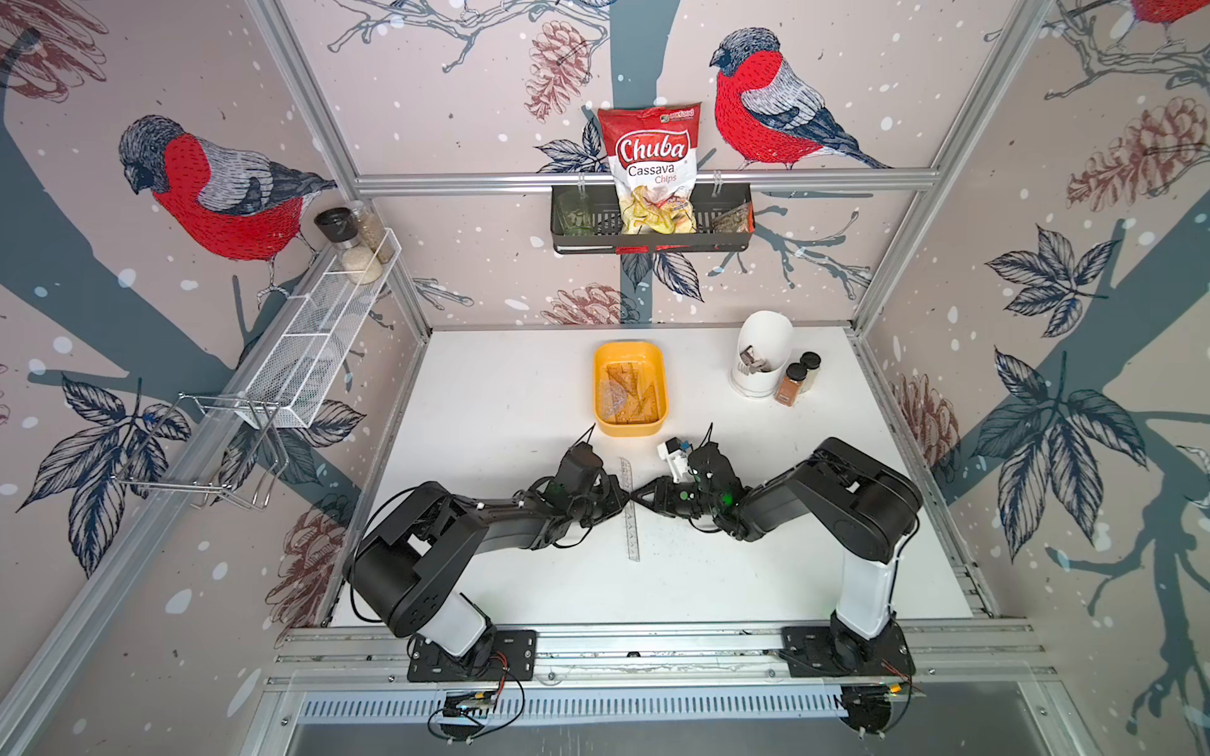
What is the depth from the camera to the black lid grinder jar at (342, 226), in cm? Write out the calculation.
Actual span ≈ 9.1 cm
Edge pixels: (323, 207), (360, 244)
Span in pixels = √((360 - 323)² + (244 - 207)²) = 52 px
Focal length ≈ 460 px
Depth = focal length · actual span / span in pixels = 460 · 9.1 / 52 = 80.5 cm
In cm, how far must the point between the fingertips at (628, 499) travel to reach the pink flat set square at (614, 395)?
26.0
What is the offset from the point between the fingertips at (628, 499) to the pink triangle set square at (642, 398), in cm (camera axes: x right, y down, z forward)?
3.6, -18.7, 17.0
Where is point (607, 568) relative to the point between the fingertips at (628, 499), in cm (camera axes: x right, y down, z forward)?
-4.0, 10.3, -7.7
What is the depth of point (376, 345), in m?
1.072
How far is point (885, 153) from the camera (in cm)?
92.9
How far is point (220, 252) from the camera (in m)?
0.670
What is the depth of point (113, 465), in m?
0.529
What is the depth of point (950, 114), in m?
0.871
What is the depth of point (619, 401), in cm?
106.2
